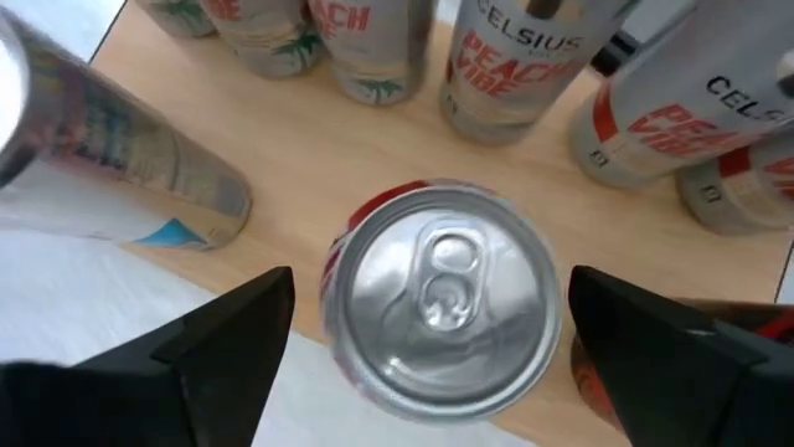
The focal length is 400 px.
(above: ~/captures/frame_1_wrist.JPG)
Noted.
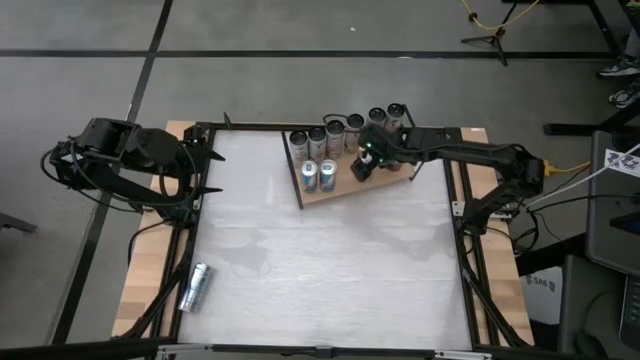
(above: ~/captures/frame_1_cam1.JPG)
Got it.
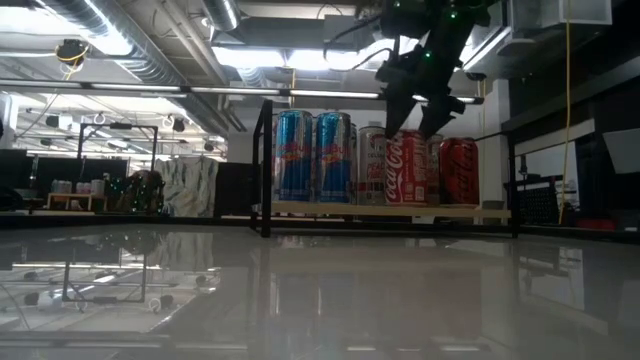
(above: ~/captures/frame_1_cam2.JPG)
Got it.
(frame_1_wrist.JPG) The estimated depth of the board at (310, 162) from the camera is 22.3 centimetres.
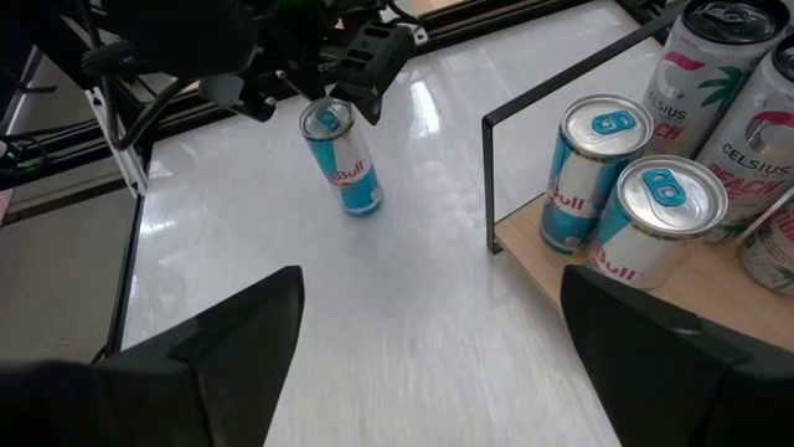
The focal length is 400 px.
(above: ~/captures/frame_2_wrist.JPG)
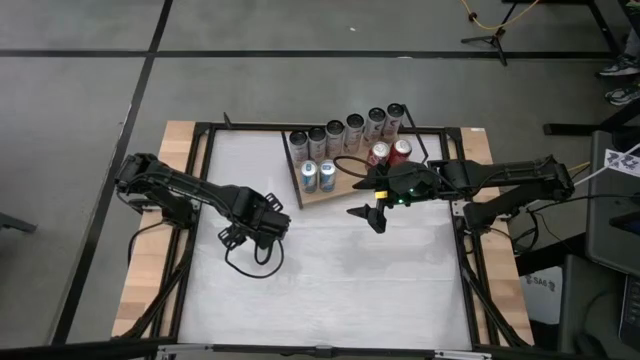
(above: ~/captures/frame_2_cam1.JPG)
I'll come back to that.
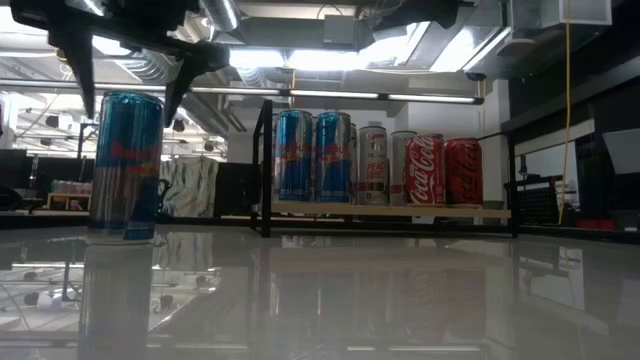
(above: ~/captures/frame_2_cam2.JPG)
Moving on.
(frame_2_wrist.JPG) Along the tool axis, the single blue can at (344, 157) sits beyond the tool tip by 27.8 centimetres.
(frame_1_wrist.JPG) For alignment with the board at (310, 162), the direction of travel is left.
